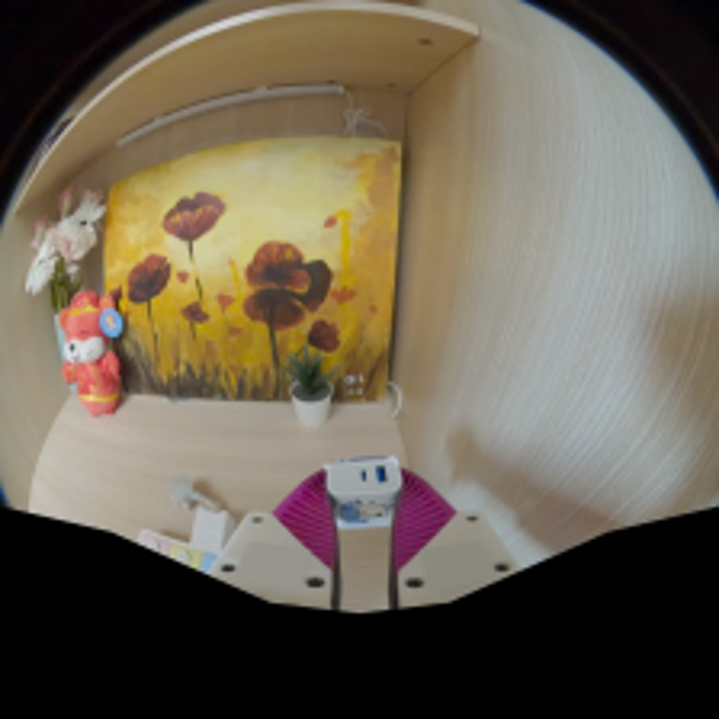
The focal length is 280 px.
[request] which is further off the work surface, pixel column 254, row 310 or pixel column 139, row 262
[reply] pixel column 139, row 262
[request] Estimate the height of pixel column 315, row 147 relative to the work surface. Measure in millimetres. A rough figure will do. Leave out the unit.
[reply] 376
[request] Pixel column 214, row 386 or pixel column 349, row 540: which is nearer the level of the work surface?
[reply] pixel column 349, row 540
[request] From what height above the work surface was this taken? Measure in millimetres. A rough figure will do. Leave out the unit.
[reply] 314
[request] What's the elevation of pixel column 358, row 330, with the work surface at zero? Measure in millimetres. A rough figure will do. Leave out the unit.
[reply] 124
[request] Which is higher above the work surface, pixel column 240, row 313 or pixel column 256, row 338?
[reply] pixel column 240, row 313
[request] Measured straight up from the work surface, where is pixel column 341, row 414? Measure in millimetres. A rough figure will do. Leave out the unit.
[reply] 0
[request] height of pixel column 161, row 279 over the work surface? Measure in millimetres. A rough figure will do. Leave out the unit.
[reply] 207
